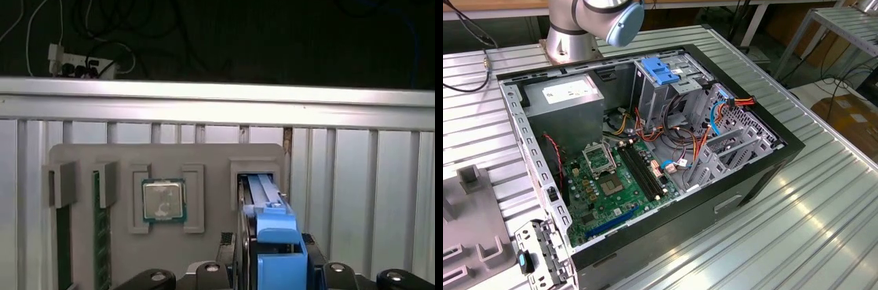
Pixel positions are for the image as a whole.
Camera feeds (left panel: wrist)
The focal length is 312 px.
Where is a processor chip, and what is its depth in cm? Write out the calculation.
Pixel: (163, 200)
Opposite edges: (163, 179), (164, 221)
Apparent span = √((164 - 163)² + (221 - 179)²) = 42 px
True span ≈ 3.6 cm
Depth = focal length · true span / apparent span = 312 · 3.6 / 42 = 26.7 cm
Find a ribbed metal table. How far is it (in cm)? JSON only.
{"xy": [392, 193], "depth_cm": 29.0}
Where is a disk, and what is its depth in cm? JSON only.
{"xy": [264, 197], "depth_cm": 18.1}
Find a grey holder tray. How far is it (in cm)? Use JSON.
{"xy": [213, 156], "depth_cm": 27.3}
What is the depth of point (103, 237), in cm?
26.1
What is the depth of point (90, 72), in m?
1.06
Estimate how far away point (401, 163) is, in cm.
28.9
